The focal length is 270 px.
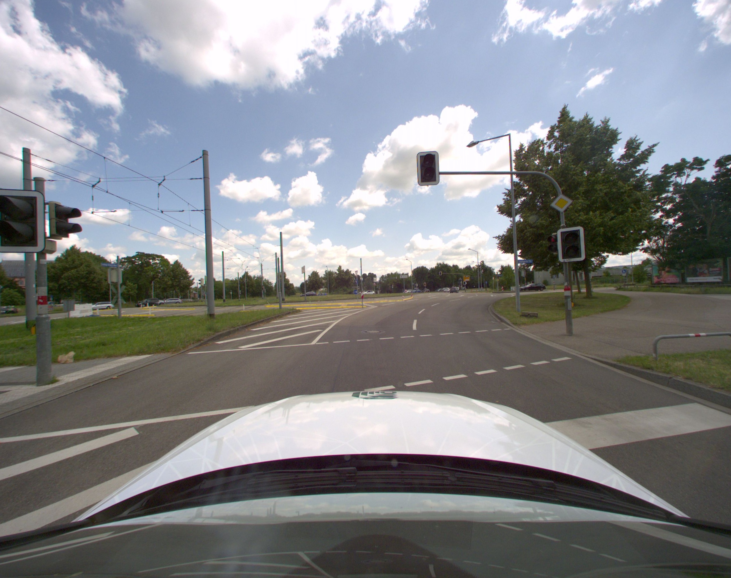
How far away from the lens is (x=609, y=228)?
14.3m

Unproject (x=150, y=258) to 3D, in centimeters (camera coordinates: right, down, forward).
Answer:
(-5680, -725, 7047)

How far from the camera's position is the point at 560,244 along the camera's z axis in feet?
26.6

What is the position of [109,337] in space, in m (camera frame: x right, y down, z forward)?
(-8.98, 1.70, 9.38)

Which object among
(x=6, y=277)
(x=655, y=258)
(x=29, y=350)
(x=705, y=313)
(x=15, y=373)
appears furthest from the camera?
(x=6, y=277)

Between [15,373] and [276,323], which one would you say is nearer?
[15,373]

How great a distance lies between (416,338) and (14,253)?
8263mm

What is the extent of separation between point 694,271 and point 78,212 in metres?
54.4

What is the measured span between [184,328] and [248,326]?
226 centimetres

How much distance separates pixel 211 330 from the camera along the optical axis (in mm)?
9144

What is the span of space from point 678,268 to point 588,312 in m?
37.5

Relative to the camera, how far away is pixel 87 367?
18.8 ft

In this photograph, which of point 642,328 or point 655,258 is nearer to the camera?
point 642,328

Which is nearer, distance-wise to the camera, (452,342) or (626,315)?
(452,342)

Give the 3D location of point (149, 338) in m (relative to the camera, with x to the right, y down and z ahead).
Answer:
(-6.82, 1.54, 8.42)

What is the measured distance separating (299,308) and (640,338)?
18.7 meters

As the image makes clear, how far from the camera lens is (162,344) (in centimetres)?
731

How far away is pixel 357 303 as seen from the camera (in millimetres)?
26683

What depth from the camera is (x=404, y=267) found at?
4531cm

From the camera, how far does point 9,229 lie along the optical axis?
4.32m

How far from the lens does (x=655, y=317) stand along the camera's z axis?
34.1 ft

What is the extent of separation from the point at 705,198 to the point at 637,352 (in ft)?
153

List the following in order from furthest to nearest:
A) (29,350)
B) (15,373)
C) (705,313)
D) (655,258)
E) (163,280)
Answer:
(163,280) → (655,258) → (705,313) → (29,350) → (15,373)
